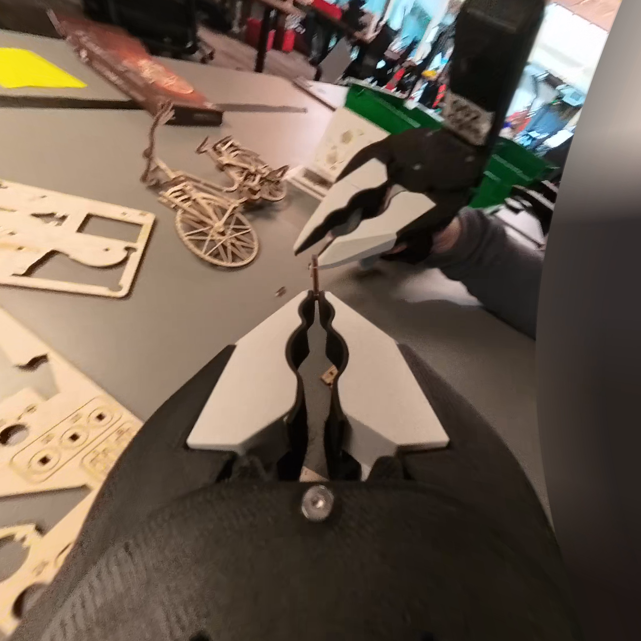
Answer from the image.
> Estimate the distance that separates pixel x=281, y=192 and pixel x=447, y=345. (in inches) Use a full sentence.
Between pixel x=281, y=192 and pixel x=447, y=345, the distance is 9.9in.
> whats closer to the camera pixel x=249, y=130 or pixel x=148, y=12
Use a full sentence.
Of pixel x=148, y=12 and pixel x=249, y=130, the one nearer the lens is pixel x=249, y=130.
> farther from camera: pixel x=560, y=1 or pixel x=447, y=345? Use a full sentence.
Of the pair pixel x=560, y=1 and pixel x=447, y=345, the one farther out is pixel x=560, y=1.
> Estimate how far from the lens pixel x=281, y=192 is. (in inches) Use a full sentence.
The depth of pixel x=281, y=192 is 12.5in.
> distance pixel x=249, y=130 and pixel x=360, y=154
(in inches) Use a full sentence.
The Euclidean distance from pixel x=249, y=130 to pixel x=360, y=154 measures 11.3in.
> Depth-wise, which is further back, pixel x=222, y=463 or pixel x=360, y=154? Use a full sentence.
Of pixel x=222, y=463 and pixel x=360, y=154, the one farther from the camera is pixel x=360, y=154.
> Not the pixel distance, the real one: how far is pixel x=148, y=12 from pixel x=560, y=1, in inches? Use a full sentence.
The distance of pixel x=148, y=12 from pixel x=560, y=1 is about 252.8in.
